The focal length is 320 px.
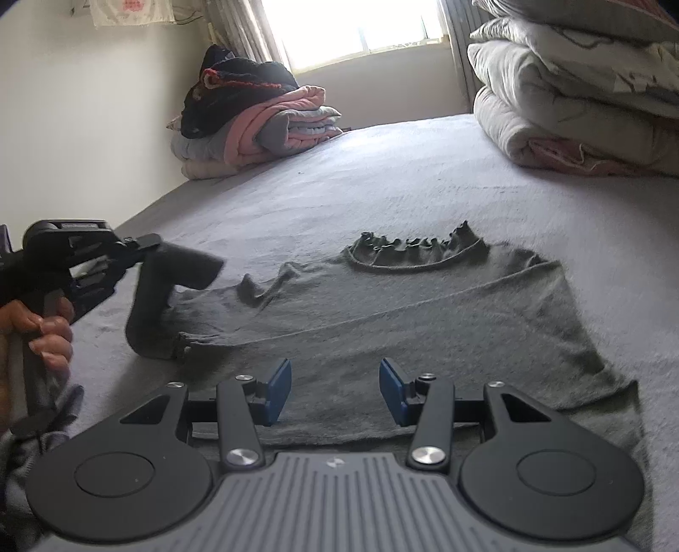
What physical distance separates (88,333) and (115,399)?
243 millimetres

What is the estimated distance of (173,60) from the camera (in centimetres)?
178.5

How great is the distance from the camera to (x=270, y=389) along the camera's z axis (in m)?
0.097

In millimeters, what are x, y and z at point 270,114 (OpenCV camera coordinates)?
(-257, -677, 1086)

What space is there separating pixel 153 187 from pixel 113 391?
6.710 feet

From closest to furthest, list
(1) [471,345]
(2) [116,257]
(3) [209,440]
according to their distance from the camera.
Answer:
(3) [209,440] → (1) [471,345] → (2) [116,257]

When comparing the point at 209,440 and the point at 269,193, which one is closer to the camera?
the point at 209,440

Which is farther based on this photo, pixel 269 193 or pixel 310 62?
pixel 310 62

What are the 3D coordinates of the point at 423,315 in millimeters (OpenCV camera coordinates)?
(74, 23, 260)

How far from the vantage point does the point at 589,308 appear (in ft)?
0.677

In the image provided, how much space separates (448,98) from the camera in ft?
6.301

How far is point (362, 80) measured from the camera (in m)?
2.074

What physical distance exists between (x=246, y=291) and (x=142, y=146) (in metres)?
2.073

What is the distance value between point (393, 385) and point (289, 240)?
0.400 meters

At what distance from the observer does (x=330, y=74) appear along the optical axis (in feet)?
6.947

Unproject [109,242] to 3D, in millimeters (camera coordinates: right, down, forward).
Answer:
(-207, -41, 233)

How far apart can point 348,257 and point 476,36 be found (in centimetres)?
93.4

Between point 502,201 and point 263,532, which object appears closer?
point 263,532

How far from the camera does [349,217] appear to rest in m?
0.495

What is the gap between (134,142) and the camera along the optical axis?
5.445 ft

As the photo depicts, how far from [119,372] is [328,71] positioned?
8.481 ft

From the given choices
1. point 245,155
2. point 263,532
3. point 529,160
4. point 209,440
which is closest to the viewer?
point 263,532

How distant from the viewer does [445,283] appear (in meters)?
0.290
